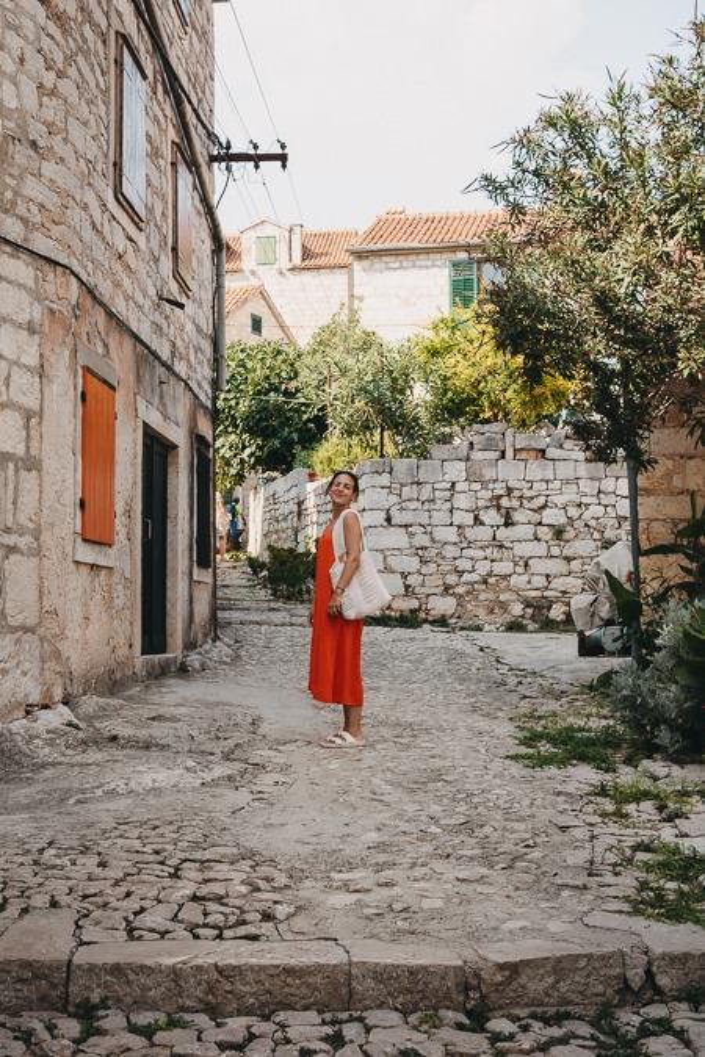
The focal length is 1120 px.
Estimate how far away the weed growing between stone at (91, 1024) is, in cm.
303.9
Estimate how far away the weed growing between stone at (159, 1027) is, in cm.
297.7
